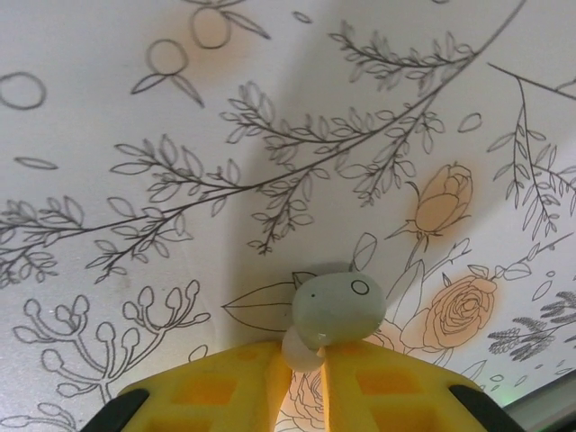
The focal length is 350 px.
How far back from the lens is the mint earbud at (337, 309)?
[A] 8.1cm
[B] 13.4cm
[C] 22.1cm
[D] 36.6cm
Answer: A
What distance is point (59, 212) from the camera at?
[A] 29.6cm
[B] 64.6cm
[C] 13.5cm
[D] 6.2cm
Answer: D
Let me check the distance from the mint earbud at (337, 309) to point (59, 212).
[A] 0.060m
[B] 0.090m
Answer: A
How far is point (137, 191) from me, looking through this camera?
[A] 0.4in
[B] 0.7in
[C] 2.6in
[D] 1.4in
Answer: C
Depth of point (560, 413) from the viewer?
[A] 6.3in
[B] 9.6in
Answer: A
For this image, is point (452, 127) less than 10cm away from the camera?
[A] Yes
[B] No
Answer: A
